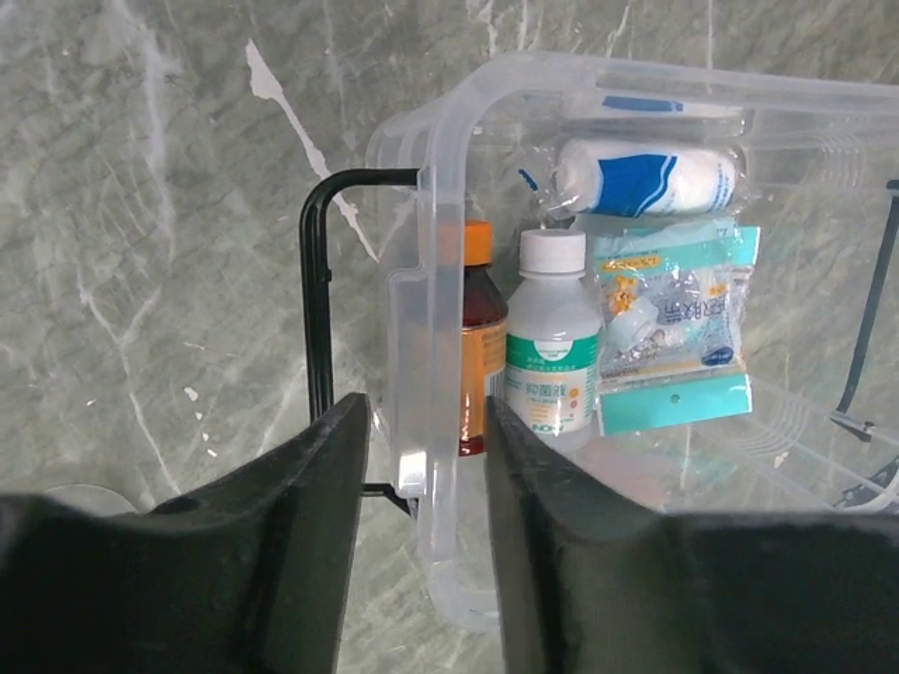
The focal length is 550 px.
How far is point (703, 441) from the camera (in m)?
0.343
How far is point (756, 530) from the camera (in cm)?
3.4
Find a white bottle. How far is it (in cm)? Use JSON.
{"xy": [554, 322], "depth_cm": 23.6}
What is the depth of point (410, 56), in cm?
22.9
